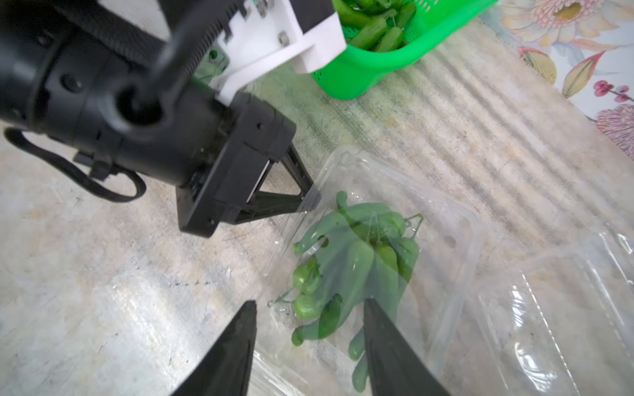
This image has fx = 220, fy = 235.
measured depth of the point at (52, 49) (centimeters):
7.7
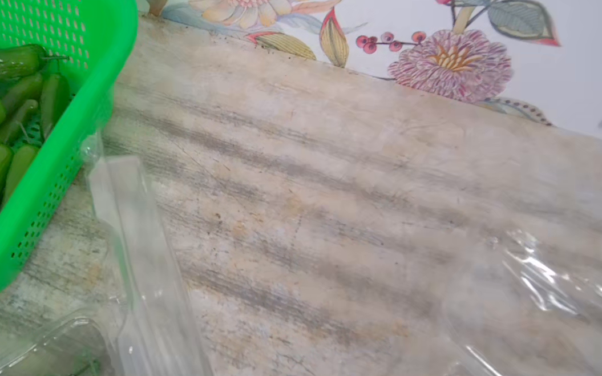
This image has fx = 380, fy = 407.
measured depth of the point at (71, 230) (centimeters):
26.1
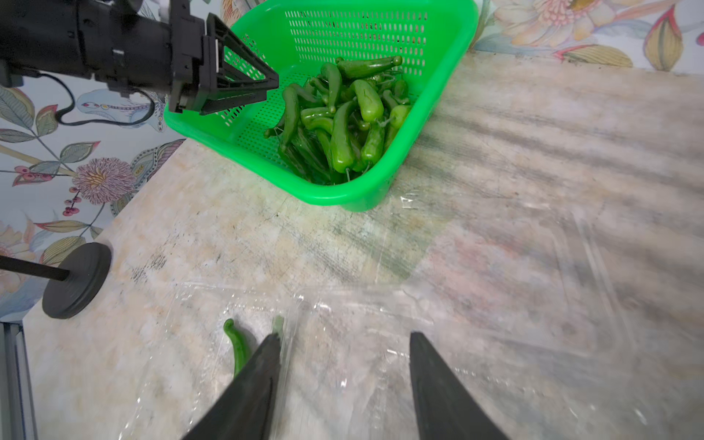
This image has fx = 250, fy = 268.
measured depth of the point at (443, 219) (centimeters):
25.8
